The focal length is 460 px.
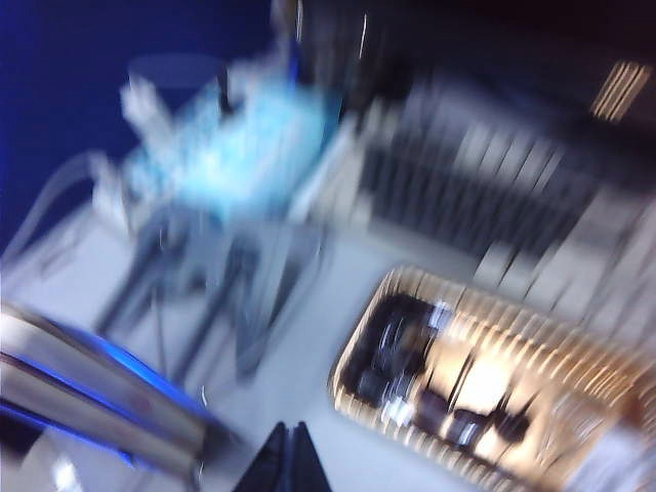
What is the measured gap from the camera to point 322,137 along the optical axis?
0.573 meters

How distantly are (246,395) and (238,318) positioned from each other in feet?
0.247

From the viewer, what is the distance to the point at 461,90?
537 millimetres

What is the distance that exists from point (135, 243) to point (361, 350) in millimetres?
295

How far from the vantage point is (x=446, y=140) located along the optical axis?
49.6 centimetres

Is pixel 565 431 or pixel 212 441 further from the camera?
pixel 212 441

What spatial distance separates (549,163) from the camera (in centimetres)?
44.6

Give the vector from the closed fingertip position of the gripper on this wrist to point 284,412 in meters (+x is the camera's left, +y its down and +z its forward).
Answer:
(0.037, 0.117, 0.334)

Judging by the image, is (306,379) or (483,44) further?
(306,379)

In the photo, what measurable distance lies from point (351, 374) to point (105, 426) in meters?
0.195

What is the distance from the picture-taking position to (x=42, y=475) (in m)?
0.427

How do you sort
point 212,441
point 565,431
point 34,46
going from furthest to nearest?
point 34,46, point 212,441, point 565,431

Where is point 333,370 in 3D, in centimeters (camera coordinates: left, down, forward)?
(0.0, 11.4, 42.1)

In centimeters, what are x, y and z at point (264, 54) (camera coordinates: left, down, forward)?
(10.1, -27.9, 68.7)

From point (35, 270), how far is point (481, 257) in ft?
1.816

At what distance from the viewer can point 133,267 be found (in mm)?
533

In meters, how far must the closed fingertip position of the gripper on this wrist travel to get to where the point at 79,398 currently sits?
0.244

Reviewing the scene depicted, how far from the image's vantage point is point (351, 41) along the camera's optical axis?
0.533 m

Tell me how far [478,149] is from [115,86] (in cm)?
43.9

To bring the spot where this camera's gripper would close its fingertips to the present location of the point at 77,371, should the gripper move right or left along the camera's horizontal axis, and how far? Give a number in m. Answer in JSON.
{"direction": "left", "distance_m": 0.143}

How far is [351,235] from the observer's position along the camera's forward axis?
1.712 ft

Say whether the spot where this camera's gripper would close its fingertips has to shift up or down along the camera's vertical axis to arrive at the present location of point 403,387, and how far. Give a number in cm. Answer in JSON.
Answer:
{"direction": "down", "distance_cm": 8.4}

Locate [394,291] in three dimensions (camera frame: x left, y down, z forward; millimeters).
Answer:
(-57, 45, 444)

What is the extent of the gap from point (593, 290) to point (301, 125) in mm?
363

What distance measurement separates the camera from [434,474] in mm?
377

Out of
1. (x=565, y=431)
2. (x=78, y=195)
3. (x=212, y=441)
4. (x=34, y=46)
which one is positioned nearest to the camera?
(x=565, y=431)

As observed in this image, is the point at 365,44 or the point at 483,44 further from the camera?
the point at 365,44
